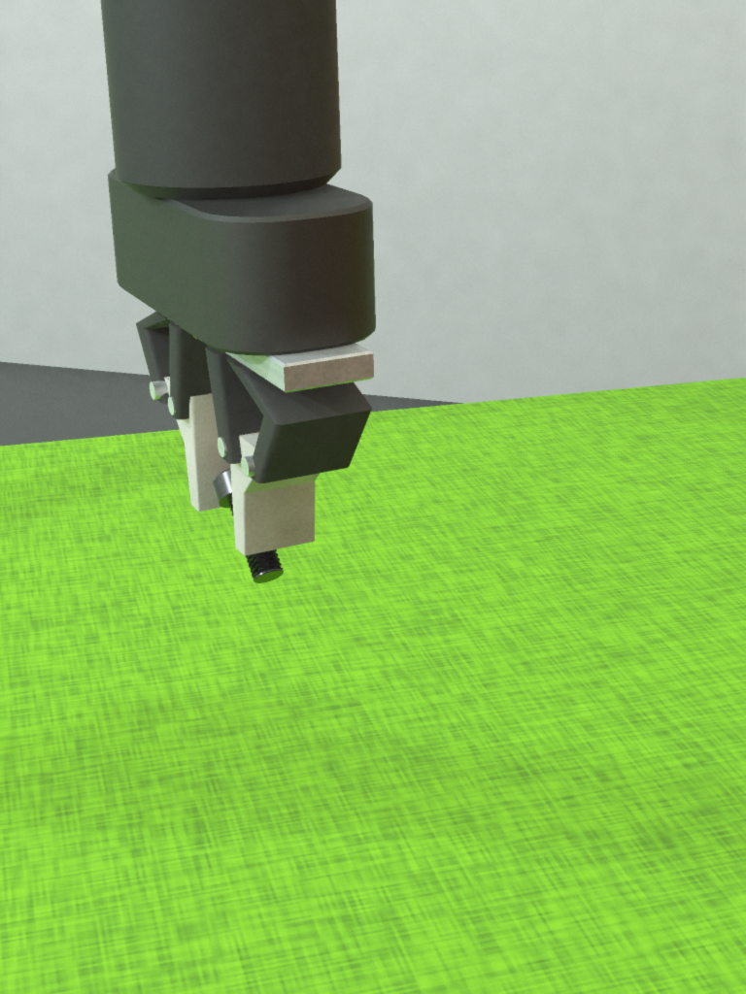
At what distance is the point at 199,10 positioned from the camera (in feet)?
0.942

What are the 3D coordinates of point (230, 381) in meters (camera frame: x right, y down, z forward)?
(-0.032, -0.026, 0.320)

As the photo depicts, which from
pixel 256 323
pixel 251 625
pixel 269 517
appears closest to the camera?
pixel 256 323

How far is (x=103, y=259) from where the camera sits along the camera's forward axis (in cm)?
399.2

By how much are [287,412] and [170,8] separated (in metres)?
0.084

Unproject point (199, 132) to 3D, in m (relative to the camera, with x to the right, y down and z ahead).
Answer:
(-0.036, -0.075, 0.296)

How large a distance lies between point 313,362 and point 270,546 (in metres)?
0.062

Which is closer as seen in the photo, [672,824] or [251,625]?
[672,824]

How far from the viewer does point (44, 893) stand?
1.570ft

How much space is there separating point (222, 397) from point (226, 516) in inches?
18.18

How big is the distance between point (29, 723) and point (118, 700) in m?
0.038

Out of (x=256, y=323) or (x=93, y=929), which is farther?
(x=93, y=929)

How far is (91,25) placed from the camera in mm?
3756

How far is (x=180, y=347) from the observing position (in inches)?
13.48

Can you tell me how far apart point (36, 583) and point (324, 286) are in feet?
1.461

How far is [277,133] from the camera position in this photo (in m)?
0.299

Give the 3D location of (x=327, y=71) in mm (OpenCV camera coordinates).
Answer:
(-10, -90, 306)

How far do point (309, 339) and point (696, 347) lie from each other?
344.0cm

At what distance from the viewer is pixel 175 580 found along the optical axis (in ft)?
2.307

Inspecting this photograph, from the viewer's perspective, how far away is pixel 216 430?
35.6 centimetres

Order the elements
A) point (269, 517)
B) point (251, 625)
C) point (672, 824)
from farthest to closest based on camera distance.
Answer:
point (251, 625), point (672, 824), point (269, 517)

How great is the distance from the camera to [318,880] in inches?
19.08

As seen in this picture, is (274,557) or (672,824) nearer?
(274,557)
